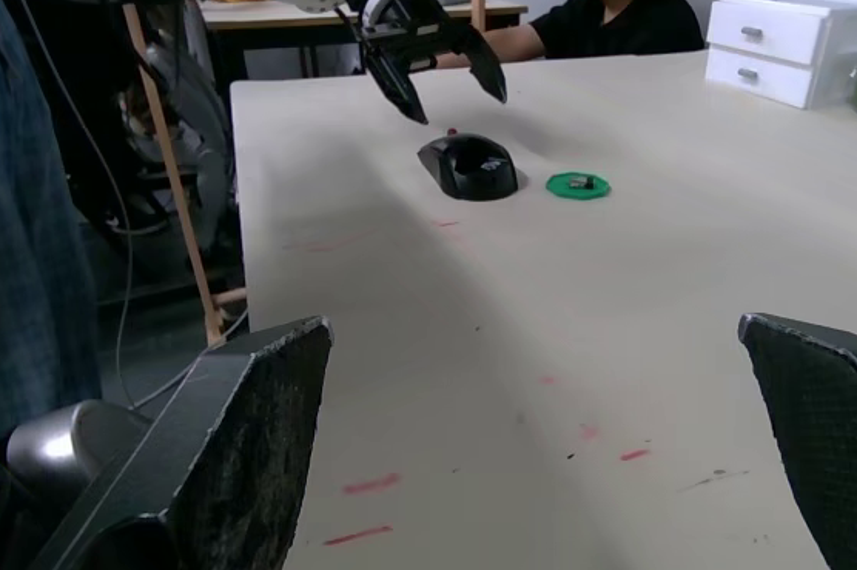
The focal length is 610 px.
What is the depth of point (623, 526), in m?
0.205
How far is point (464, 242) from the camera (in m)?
0.391
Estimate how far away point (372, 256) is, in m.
0.377
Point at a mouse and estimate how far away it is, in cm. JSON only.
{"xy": [470, 165], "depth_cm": 45.4}
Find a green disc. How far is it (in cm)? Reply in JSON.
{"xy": [577, 185], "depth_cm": 45.9}
